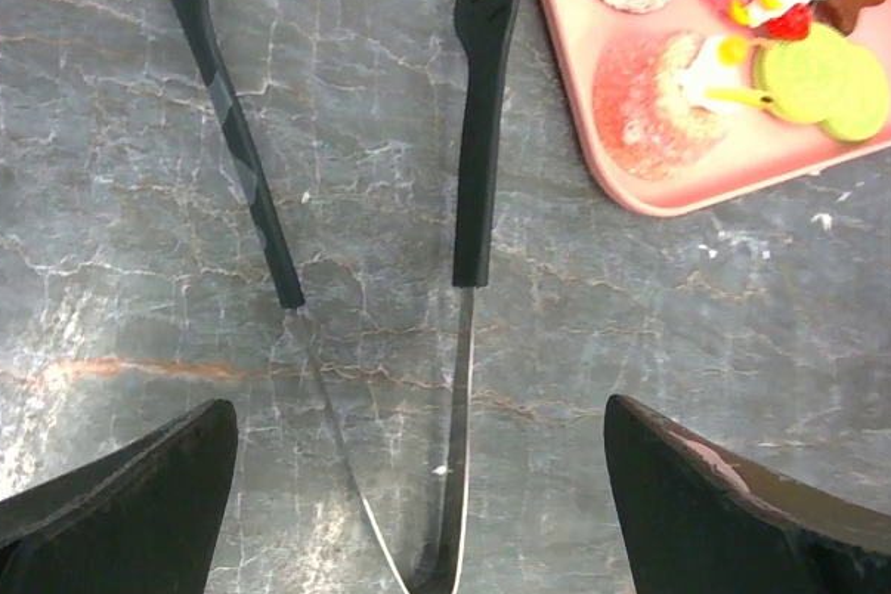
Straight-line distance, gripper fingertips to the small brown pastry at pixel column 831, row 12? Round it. Close to 0.28 m.
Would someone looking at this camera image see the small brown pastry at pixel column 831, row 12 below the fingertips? No.
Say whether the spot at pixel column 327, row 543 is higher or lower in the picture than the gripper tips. In the picture, the spot at pixel column 327, row 543 appears lower than the gripper tips.
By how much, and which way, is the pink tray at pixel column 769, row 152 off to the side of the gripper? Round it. That's 0.16 m right.
